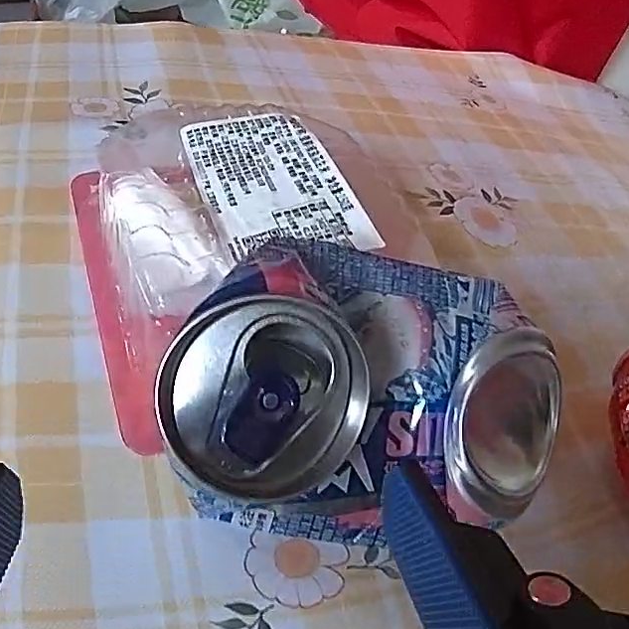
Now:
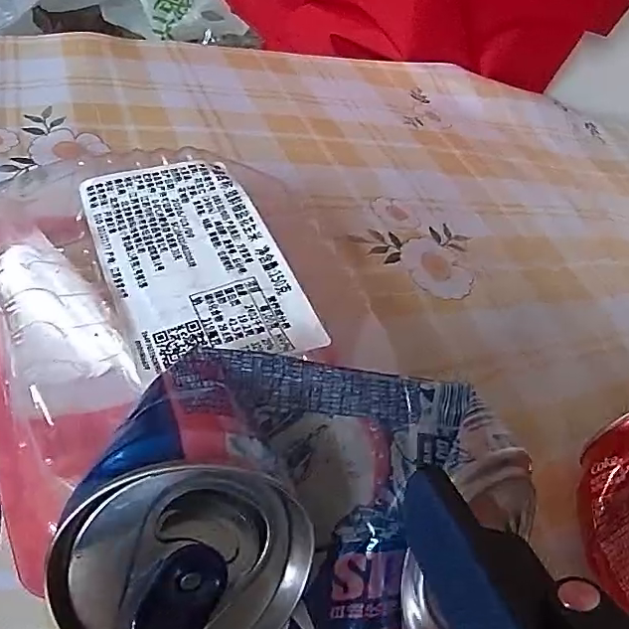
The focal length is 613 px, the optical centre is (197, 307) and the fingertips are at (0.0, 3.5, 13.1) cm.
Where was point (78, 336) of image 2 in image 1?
[181, 239]
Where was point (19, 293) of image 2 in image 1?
[131, 207]
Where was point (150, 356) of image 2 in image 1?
[239, 252]
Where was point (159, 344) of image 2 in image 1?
[247, 244]
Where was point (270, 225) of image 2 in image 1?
[338, 162]
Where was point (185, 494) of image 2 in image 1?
[268, 325]
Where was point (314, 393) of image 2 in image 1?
[371, 277]
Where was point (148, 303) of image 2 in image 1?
[238, 217]
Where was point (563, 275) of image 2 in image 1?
[606, 236]
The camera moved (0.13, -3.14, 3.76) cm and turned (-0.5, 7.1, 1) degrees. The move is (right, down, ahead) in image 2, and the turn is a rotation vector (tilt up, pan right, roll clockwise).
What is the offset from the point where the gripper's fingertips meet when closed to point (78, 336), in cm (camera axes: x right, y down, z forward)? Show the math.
In image 1: (181, 239)
Lens distortion: small
Without the rotation = (181, 239) rotated by (0.5, -7.1, -1) degrees = (103, 234)
Parallax in y = 234 - 336 = -102 px
Pixels from centre = 234 - 307 = -73 px
Depth = (focal length × move down - pixels from centre × move ahead) / parallax = (613 × (-3.14) - (-73) × 3.76) / (-102) = (-1924.82 - (-274.48)) / (-102) = -1650.34 / (-102) = 16.2 cm
Right of the camera = (x - centre x) × depth / focal length = (78 - 197) × 16.2 / 613 = -3.1 cm
Down from the camera = (y - centre y) × depth / focal length = (336 - 307) × 16.2 / 613 = 0.8 cm
Offset = (right, down, depth) - fingertips = (-3.1, 0.8, 16.2) - (0.0, 3.5, 13.1) = (-3.1, -2.7, 3.1) cm
Would closing now pinch that exact spot? no
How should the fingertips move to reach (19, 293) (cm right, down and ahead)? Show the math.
In image 1: (131, 207)
Lens distortion: small
Without the rotation = (131, 207) rotated by (0.5, -7.1, -1) degrees = (51, 201)
Parallax in y = 201 - 293 = -92 px
Pixels from centre = 201 - 307 = -106 px
Depth = (focal length × move down - pixels from centre × move ahead) / parallax = (613 × (-3.14) - (-106) × 3.76) / (-92) = (-1924.82 - (-398.56)) / (-92) = -1526.26 / (-92) = 16.6 cm
Right of the camera ≈ -5.0 cm
Down from the camera ≈ -0.4 cm
Offset = (right, down, depth) - fingertips = (-5.0, -0.4, 16.6) - (0.0, 3.5, 13.1) = (-5.0, -3.9, 3.5) cm
Would closing now pinch that exact spot? no
